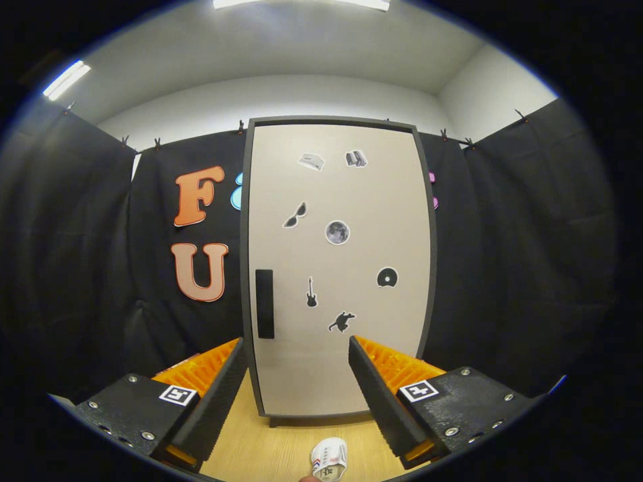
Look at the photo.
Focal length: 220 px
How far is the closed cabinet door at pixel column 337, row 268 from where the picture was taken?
39.3 centimeters
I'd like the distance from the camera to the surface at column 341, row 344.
38.8 centimeters
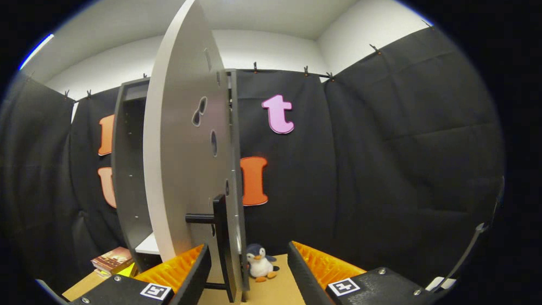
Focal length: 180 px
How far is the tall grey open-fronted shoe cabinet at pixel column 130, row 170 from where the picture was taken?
46.2 centimeters
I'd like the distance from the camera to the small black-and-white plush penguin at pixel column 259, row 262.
65.7 centimeters
